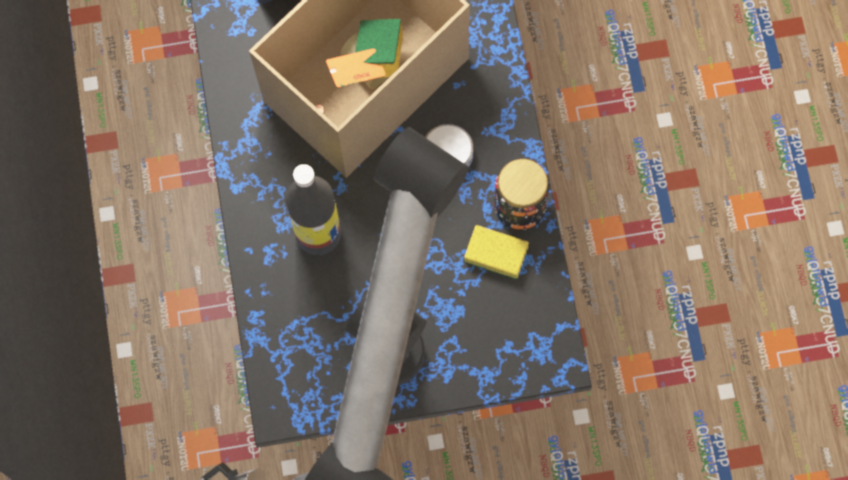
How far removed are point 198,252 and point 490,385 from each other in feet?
4.001

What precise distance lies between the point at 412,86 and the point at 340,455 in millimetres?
823

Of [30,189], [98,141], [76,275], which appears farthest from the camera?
[98,141]

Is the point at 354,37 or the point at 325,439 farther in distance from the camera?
the point at 325,439

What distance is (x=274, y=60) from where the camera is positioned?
9.811 feet

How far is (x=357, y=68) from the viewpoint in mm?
2976

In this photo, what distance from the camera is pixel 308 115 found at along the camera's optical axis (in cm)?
291.8

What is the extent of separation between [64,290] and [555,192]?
113.9 centimetres

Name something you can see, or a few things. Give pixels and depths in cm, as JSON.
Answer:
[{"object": "sponge", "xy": [382, 42], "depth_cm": 300.9}, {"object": "bottle", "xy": [313, 212], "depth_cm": 282.6}]

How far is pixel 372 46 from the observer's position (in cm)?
300.6

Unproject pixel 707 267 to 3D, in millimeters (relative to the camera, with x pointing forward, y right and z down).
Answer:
(3954, 619, 60)

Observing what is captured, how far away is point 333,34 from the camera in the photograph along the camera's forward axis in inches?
122.75

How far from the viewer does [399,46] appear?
3.027 meters

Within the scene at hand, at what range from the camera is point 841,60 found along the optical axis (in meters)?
4.092

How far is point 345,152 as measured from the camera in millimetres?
2954

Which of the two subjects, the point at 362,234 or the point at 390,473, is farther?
the point at 390,473

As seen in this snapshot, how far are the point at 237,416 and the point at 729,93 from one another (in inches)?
51.61

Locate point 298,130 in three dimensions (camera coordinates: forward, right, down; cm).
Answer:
(306.2, -21.2, -18.5)
